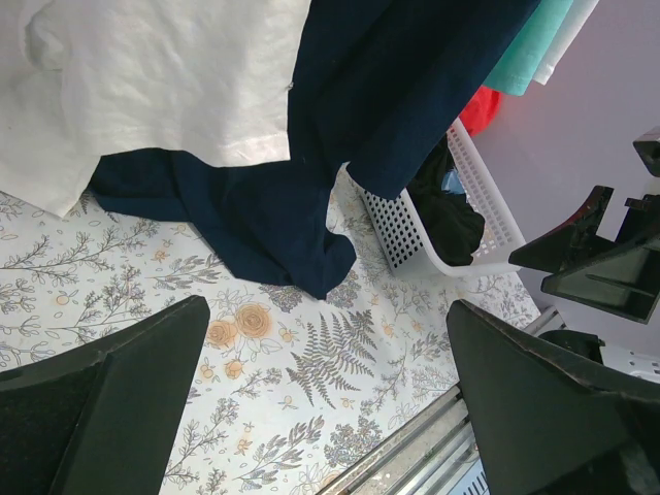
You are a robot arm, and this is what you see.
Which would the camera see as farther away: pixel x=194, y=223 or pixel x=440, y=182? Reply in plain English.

Comparing pixel x=440, y=182 and pixel x=194, y=223, the more distant object is pixel x=440, y=182.

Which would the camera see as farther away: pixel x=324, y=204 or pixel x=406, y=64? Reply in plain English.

Comparing pixel x=406, y=64 and pixel x=324, y=204, the more distant object is pixel x=324, y=204.

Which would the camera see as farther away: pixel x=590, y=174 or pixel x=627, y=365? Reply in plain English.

Comparing pixel x=627, y=365 and pixel x=590, y=174, the more distant object is pixel x=590, y=174.

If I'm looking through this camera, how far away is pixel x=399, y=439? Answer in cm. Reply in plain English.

Looking through the camera, pixel x=399, y=439 is about 47.1cm away.

